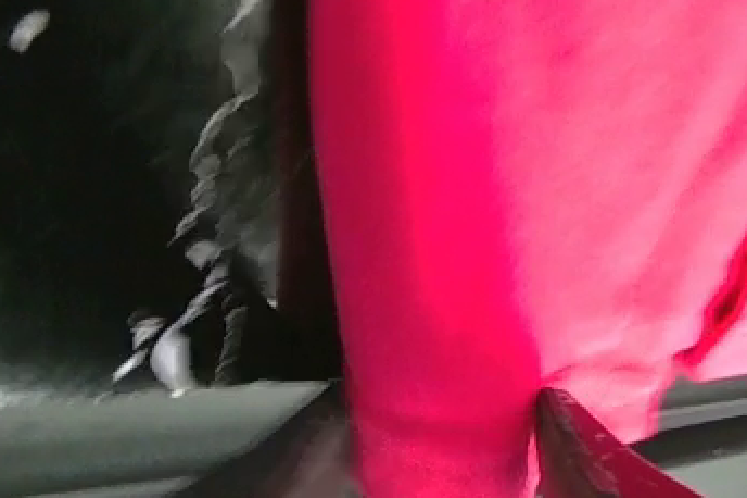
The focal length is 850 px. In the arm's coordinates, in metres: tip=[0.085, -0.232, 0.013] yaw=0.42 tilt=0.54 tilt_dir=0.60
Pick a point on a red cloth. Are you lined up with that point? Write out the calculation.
Red cloth: at (702, 75)
Where the gripper would land: (442, 411)
Gap right in the image ≈ 0.051 m
Gap up in the image ≈ 0.050 m
Image right, in the arm's axes = (cos(yaw), sin(yaw)) = (cos(0.42), sin(0.42)) = (0.913, 0.408)
Image up, in the arm's axes = (-sin(yaw), cos(yaw)) = (-0.408, 0.913)
Move = gap right · image right + gap up · image up = 0.051 · (0.913, 0.408) + 0.050 · (-0.408, 0.913) = (0.026, 0.066) m
New position = tip + move = (0.085, -0.232) + (0.026, 0.066) = (0.111, -0.166) m
Length of the move = √(0.026² + 0.066²) = 0.071 m
Lined up (within 0.02 m)? 0.071 ≥ 0.02, so no
